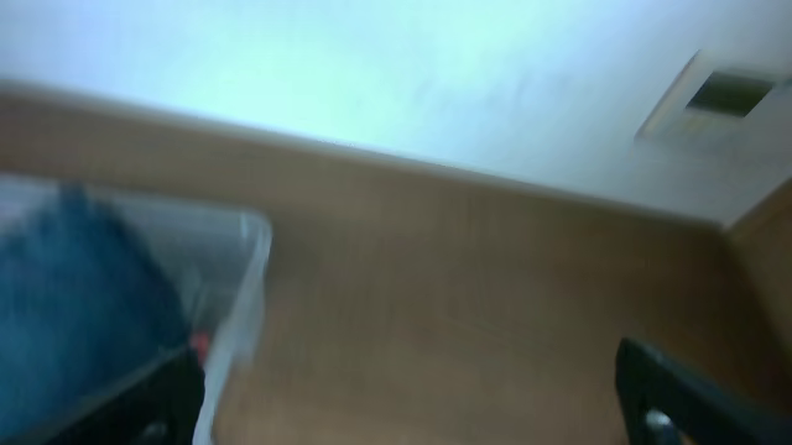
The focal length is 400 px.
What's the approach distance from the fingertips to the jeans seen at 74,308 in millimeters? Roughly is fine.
~172 millimetres
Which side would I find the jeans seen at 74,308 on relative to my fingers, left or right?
left
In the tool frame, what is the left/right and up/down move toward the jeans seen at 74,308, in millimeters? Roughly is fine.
left 241 millimetres, down 114 millimetres
